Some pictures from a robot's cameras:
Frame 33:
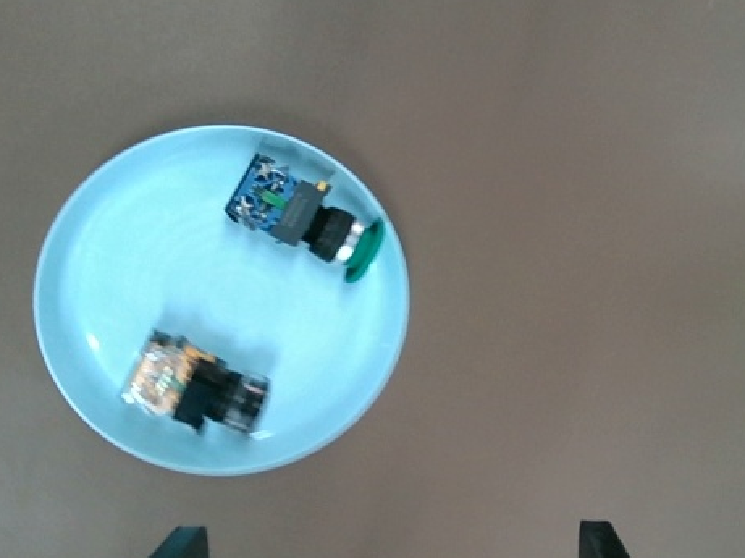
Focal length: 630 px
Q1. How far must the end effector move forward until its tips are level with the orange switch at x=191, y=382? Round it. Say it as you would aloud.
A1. Six inches.

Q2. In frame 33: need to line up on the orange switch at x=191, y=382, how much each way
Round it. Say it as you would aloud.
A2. Left four inches; up zero inches.

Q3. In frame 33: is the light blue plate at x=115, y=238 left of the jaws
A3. Yes.

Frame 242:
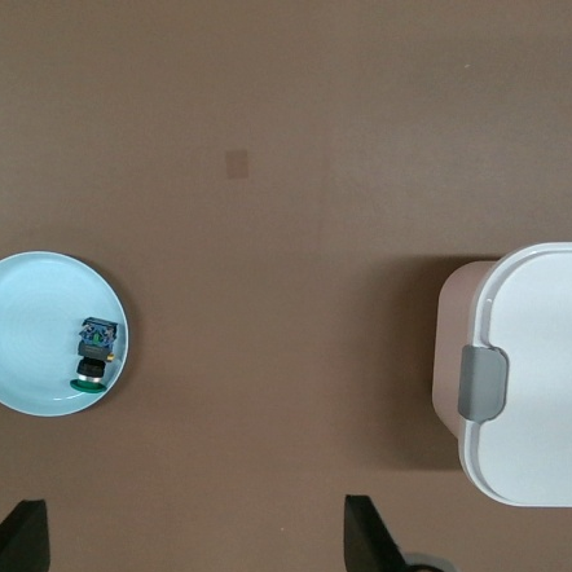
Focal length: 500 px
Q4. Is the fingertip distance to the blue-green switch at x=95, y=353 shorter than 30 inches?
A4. Yes.

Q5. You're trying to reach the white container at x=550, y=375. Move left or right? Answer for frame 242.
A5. Right.

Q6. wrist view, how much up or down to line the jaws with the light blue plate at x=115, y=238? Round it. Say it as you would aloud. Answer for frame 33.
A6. Up three inches.

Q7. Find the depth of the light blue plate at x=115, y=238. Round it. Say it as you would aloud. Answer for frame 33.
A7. Twelve inches.

